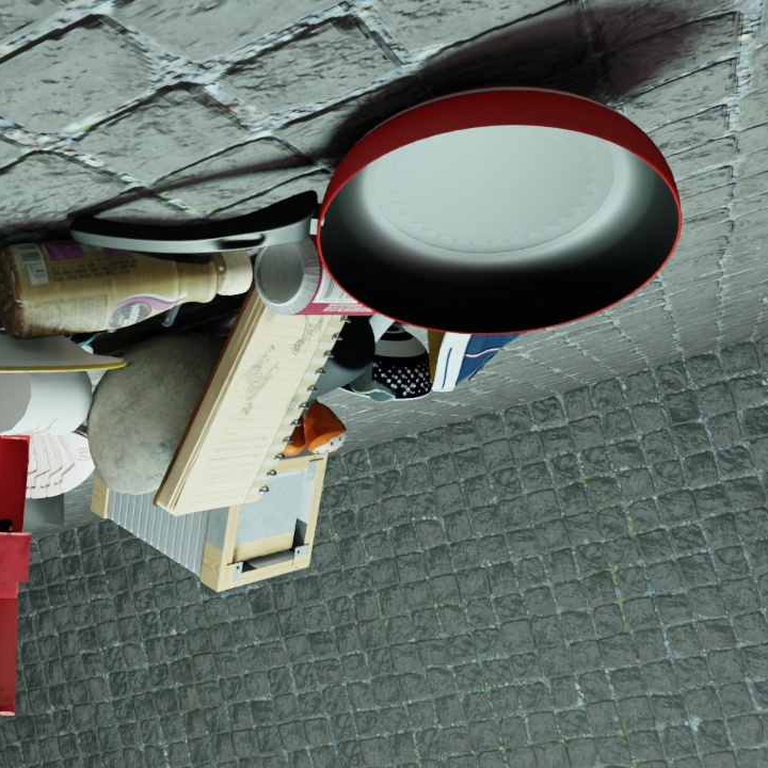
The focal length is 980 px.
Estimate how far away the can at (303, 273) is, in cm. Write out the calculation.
Endpoints: (267, 308), (371, 309)
Actual size ≈ 7.8 cm
Apparent size = √((371 - 267)² + (309 - 308)²) = 104 px
Depth = focal length × actual size / apparent size = 980 × 7.8 / 104 = 73.5 cm
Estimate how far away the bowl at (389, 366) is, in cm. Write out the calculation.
Endpoints: (340, 388), (432, 387)
Actual size ≈ 10.4 cm
Apparent size = √((432 - 340)² + (388 - 387)²) = 92 px
Depth = focal length × actual size / apparent size = 980 × 10.4 / 92 = 110.8 cm
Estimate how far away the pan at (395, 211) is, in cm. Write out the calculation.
Endpoints: (71, 223), (680, 223)
Actual size ≈ 36.9 cm
Apparent size = 680 - 71 = 609 px
Depth = focal length × actual size / apparent size = 980 × 36.9 / 609 = 59.4 cm
